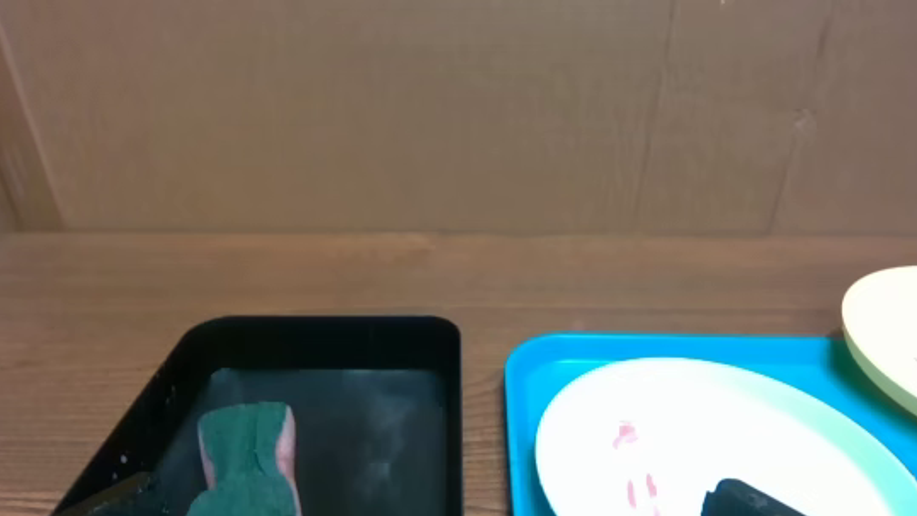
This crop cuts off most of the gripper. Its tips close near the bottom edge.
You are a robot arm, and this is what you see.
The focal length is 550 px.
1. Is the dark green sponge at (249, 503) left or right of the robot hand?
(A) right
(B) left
(B) left
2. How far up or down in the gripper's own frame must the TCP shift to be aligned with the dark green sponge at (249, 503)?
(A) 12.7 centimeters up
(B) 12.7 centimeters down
(B) 12.7 centimeters down
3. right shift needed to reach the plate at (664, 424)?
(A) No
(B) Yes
(B) Yes
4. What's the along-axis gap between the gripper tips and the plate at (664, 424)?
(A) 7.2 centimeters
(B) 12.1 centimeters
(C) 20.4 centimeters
(C) 20.4 centimeters
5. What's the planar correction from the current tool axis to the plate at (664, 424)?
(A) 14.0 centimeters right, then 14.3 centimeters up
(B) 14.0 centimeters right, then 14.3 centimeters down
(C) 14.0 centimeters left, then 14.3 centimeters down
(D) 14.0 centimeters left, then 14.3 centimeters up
(B) 14.0 centimeters right, then 14.3 centimeters down
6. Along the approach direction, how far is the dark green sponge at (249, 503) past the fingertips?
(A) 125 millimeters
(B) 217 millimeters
(A) 125 millimeters
